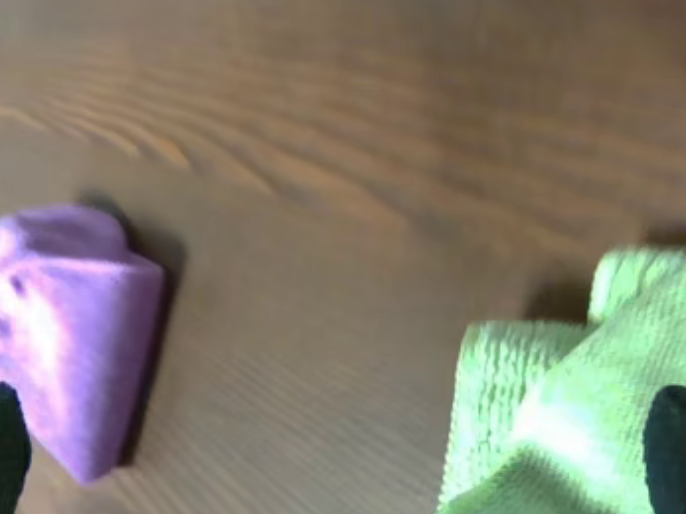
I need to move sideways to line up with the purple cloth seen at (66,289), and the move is 13.9 centimetres left.
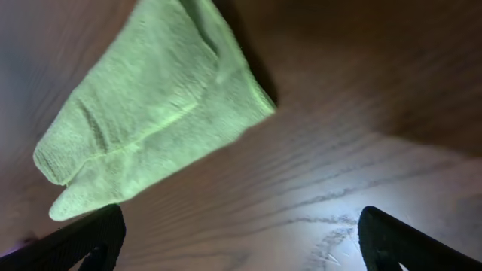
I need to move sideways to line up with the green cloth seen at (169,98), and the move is 4.7 centimetres left.
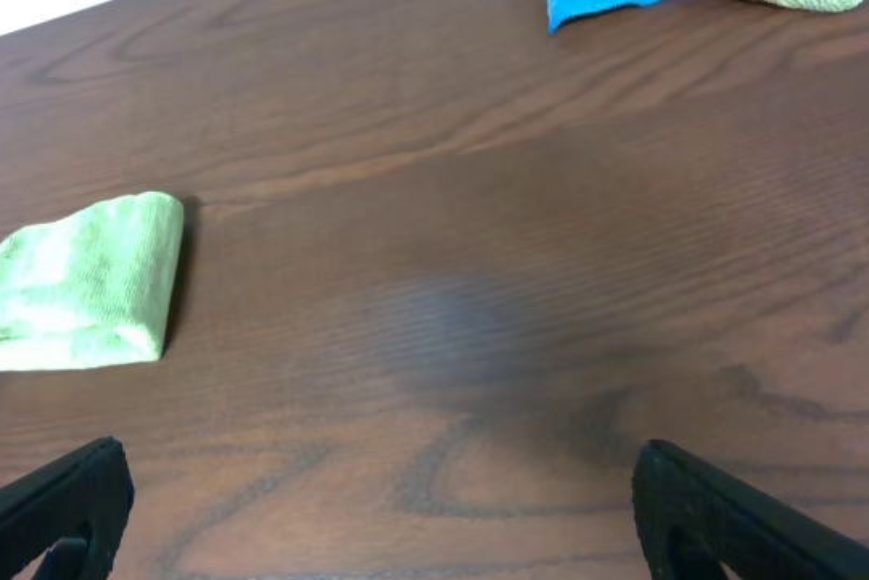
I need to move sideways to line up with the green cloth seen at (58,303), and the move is 19.0 centimetres left.
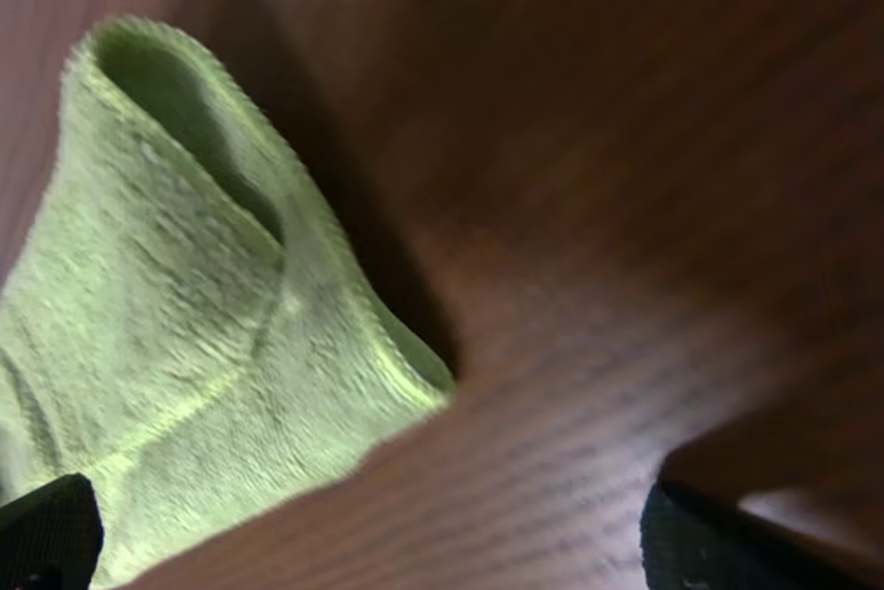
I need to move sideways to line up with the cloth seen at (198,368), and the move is 4.0 centimetres left.
